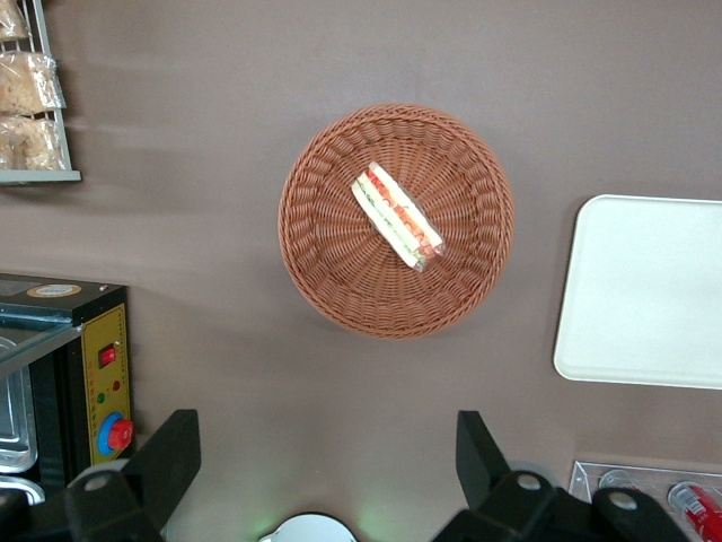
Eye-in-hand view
the cream rectangular tray at pixel x=643, y=294 distance from lens: 0.61m
breadth of the round reddish-brown wicker basket at pixel x=327, y=272: 0.29m
spatial distance the cream rectangular tray at pixel x=643, y=294 to the black appliance at pixel x=68, y=360: 0.76m
